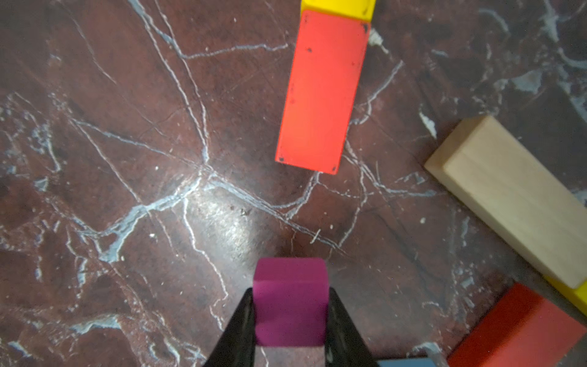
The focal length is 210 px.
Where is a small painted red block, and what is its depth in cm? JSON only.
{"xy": [333, 37], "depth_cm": 8.6}
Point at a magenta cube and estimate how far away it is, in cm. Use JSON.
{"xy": [290, 280], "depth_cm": 8.0}
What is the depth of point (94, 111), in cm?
10.7
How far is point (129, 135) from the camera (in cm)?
10.9
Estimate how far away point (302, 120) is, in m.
0.091
